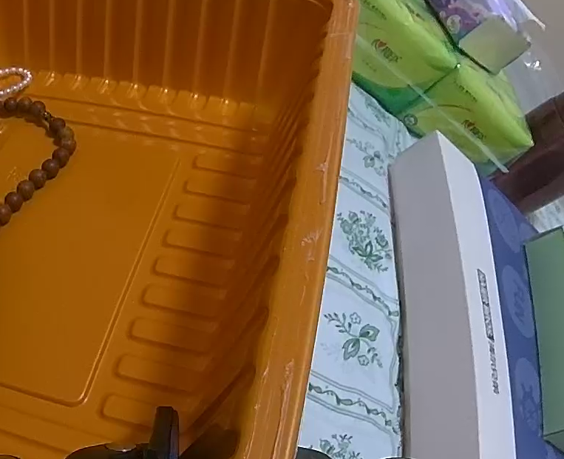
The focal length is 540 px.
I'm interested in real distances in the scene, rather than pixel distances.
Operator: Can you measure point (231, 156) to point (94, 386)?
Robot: ~0.12 m.
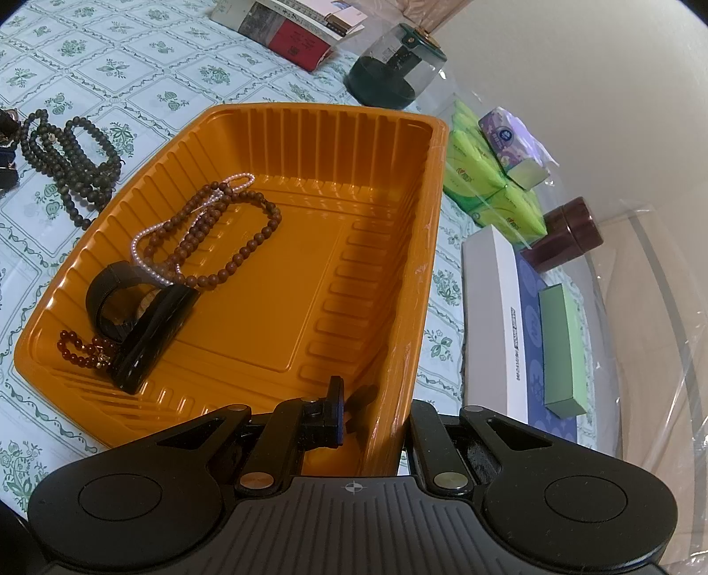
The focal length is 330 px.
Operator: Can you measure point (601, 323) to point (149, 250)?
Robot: ~1.37 m.
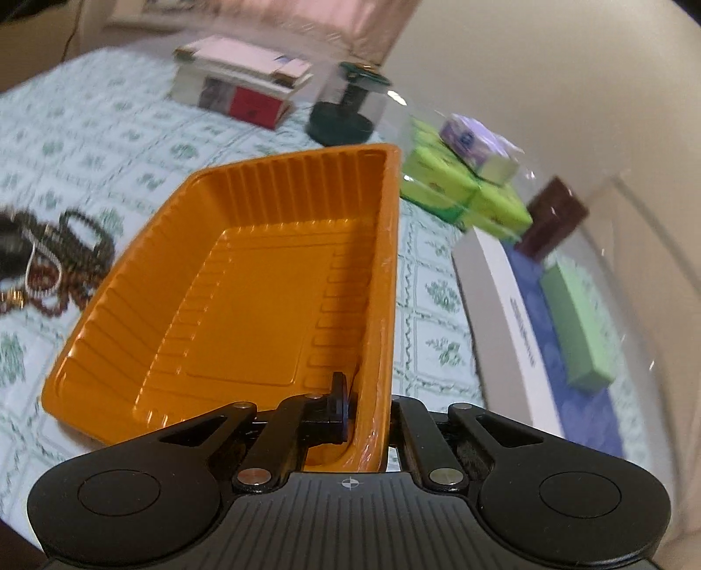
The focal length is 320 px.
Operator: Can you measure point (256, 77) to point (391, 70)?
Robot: ~0.91 m.
